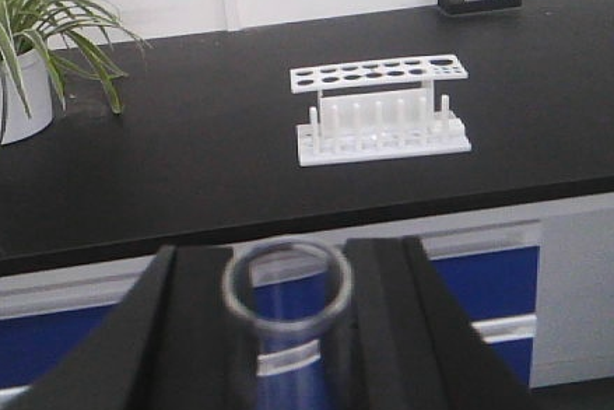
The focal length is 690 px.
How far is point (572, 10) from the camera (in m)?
1.306
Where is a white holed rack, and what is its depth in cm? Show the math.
Pixel: (390, 121)
Edges: (377, 60), (386, 156)
Apparent size = √((386 − 377)² + (156 − 60)²) = 96 px
Real size ≈ 12.7 cm
Depth = focal length × real size / apparent size = 690 × 12.7 / 96 = 91.3 cm
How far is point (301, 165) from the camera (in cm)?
86.3
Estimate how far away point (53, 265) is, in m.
0.755
